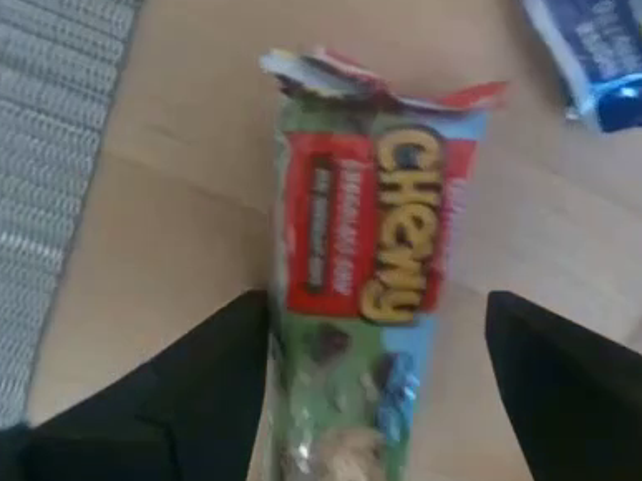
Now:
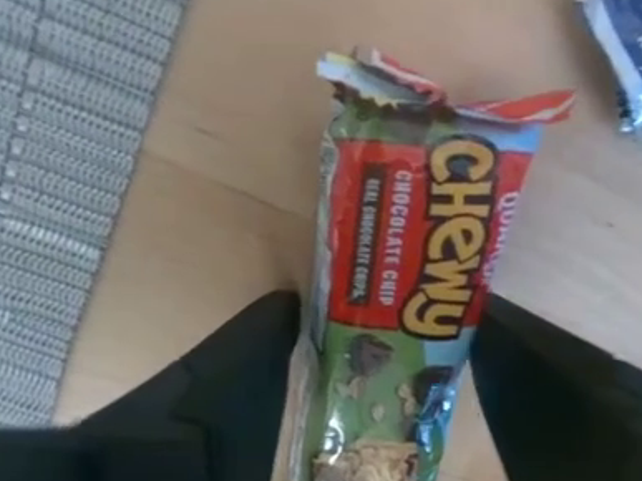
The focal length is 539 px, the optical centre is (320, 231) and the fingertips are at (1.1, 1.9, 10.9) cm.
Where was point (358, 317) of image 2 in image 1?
[316, 306]
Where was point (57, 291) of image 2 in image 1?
[21, 294]
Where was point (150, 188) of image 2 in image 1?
[111, 188]
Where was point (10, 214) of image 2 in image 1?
out of view
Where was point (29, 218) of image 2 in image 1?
out of view
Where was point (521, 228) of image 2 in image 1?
[478, 217]
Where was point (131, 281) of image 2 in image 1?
[97, 282]
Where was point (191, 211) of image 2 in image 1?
[153, 210]
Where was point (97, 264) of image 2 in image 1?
[60, 266]
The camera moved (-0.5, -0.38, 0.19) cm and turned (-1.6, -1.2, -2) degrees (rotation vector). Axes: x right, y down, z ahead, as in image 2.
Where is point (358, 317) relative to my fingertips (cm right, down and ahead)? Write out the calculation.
Same point in image 1: (316, 306)
Lens distortion: small
With the camera's turn undone = (316, 306) rotated by (1.6, 1.2, 2) degrees = (325, 291)
Parallax in x = 325 - 358 = -33 px
Pixels from centre = 325 - 320 = 5 px
Depth = (focal length * move right - pixels from centre * move ahead) / parallax = (539 * (-0.5) - 5 * 0.19) / (-33) = (-269.5 - 0.95) / (-33) = -270.45 / (-33) = 8.2 cm
Right of the camera = (x - centre x) * depth / focal length = (358 - 320) * 8.2 / 539 = 0.6 cm
Down from the camera = (y - centre y) * depth / focal length = (317 - 231) * 8.2 / 539 = 1.3 cm
From the fingertips = (right, down, depth) - fingertips = (0.6, 1.3, 8.2) - (1.1, 1.9, 10.9) = (-0.5, -0.6, -2.7) cm
Between the fingers? maybe
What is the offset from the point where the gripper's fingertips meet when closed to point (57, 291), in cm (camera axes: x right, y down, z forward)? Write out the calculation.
Same point in image 1: (21, 294)
Lens distortion: small
With the camera's turn undone = (21, 294) rotated by (1.6, 1.2, 2) degrees = (35, 268)
Parallax in y = 268 - 291 = -23 px
Pixels from centre = 268 - 231 = 37 px
Depth = (focal length * move down - pixels from centre * move ahead) / parallax = (539 * (-0.38) - 37 * 0.19) / (-23) = (-204.82 - 7.03) / (-23) = -211.85 / (-23) = 9.2 cm
Right of the camera = (x - centre x) * depth / focal length = (57 - 320) * 9.2 / 539 = -4.5 cm
Down from the camera = (y - centre y) * depth / focal length = (291 - 231) * 9.2 / 539 = 1.0 cm
From the fingertips = (right, down, depth) - fingertips = (-4.5, 1.0, 9.2) - (1.1, 1.9, 10.9) = (-5.6, -0.9, -1.7) cm
Between the fingers? no
